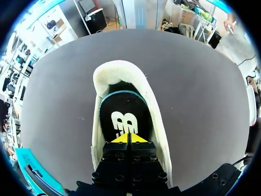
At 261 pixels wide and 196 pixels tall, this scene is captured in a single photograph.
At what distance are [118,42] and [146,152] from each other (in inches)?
11.58

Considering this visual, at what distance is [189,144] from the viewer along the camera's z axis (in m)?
0.137

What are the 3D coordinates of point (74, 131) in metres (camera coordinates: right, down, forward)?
(-0.134, 0.077, 0.169)

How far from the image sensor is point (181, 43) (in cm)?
21.5

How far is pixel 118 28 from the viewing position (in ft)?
4.684

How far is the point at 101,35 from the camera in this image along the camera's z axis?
0.260 meters

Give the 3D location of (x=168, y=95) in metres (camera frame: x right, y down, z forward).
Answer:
(0.083, -0.011, 0.173)

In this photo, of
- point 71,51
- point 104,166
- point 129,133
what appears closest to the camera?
point 104,166

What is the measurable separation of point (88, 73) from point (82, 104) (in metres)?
0.086

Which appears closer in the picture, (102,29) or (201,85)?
(201,85)

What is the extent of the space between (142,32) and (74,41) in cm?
31.9

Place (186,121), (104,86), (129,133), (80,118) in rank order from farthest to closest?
(80,118)
(186,121)
(129,133)
(104,86)

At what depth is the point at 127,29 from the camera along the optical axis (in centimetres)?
25.5

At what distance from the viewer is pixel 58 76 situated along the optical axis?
22.8 cm

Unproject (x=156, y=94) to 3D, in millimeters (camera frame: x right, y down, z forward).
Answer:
(55, -12, 175)

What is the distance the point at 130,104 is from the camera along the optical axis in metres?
0.084

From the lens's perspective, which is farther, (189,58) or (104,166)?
(189,58)

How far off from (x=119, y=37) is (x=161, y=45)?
0.487 feet

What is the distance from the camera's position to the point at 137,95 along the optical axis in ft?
0.263

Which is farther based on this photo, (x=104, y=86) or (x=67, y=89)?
(x=67, y=89)

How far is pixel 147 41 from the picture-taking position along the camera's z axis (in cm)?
22.4

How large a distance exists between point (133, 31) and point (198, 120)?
35.3cm

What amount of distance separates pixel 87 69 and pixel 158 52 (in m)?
0.207
